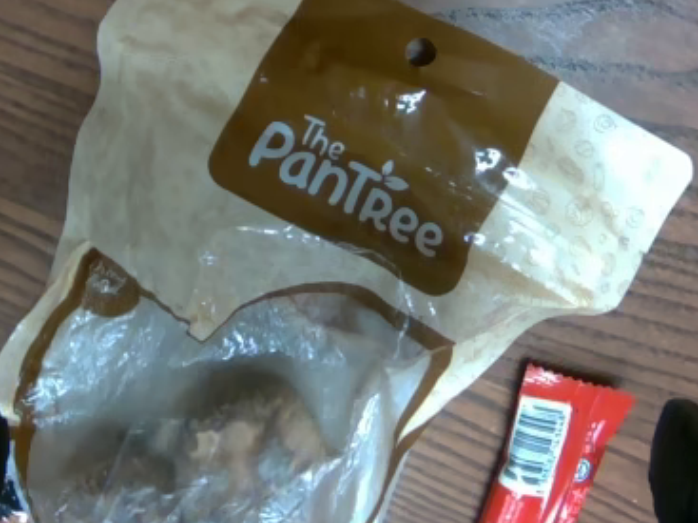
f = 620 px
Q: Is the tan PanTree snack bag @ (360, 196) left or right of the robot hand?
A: Right, that's it.
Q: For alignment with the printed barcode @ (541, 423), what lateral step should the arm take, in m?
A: 0.068 metres to the right, approximately.
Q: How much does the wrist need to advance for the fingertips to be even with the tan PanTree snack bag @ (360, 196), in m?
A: Around 0.070 metres to go.
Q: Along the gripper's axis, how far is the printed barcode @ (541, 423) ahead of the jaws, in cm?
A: Something like 7.1 centimetres.
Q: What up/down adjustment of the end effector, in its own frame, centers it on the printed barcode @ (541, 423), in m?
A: Move the gripper 0.069 metres down.
